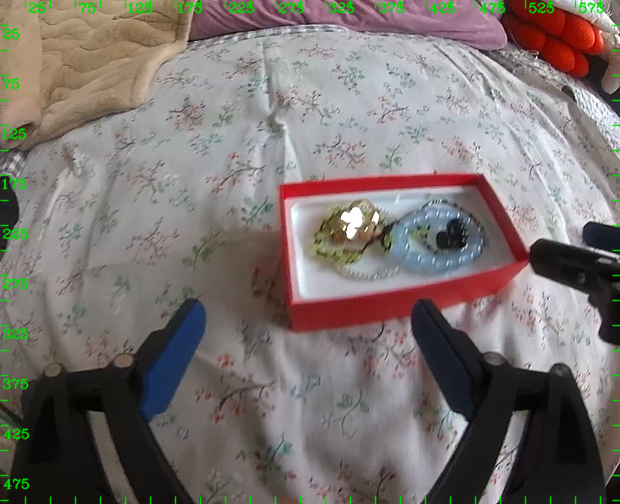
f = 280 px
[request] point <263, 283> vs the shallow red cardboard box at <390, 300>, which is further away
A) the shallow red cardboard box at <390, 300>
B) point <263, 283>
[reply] B
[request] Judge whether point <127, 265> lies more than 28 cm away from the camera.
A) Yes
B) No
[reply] B
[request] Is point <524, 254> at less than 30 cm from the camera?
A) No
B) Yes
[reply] B
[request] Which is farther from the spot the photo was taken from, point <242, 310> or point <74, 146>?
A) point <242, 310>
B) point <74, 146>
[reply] B
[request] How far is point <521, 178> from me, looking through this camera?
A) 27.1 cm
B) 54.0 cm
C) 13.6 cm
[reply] A
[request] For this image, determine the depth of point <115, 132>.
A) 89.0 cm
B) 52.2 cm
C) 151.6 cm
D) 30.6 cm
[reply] D
